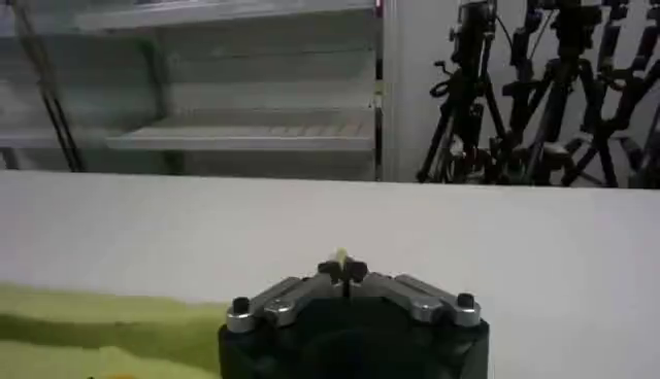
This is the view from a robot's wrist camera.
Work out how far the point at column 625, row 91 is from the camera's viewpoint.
approximately 103.8 cm

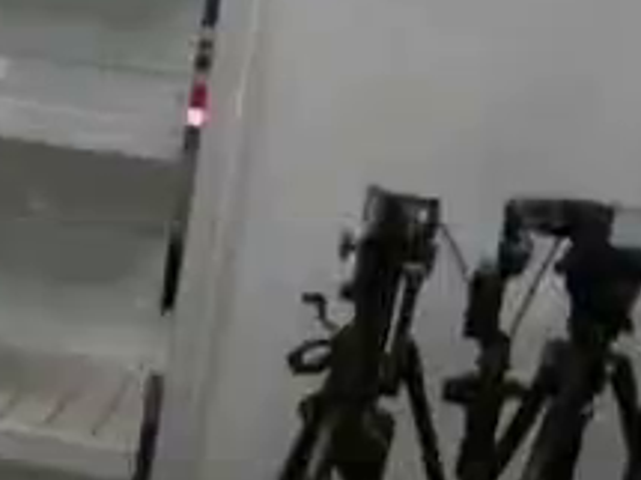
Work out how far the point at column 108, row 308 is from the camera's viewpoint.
approximately 144.4 cm

